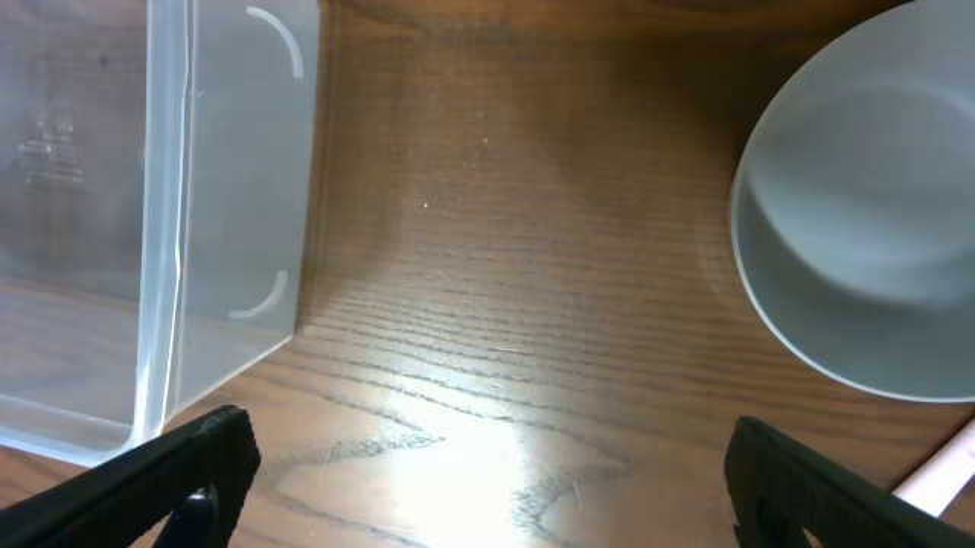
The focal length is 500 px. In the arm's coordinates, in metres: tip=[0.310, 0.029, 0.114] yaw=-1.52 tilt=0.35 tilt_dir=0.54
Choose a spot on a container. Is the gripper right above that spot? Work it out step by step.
Container: pixel (855, 198)
Going straight down, the gripper lands at: (533, 316)
Gap right in the image ≈ 0.122 m
Gap up in the image ≈ 0.052 m
Image right, in the arm's axes = (cos(yaw), sin(yaw)) = (cos(-1.52), sin(-1.52)) = (0.051, -0.999)
Image up, in the arm's axes = (-sin(yaw), cos(yaw)) = (0.999, 0.051)
Move = gap right · image right + gap up · image up = 0.122 · (0.051, -0.999) + 0.052 · (0.999, 0.051) = (0.058, -0.119) m
New position = tip + move = (0.310, 0.029) + (0.058, -0.119) = (0.368, -0.090) m
Length of the move = √(0.058² + (-0.119)²) = 0.132 m
Lined up (within 0.02 m)? 0.132 ≥ 0.02, so no
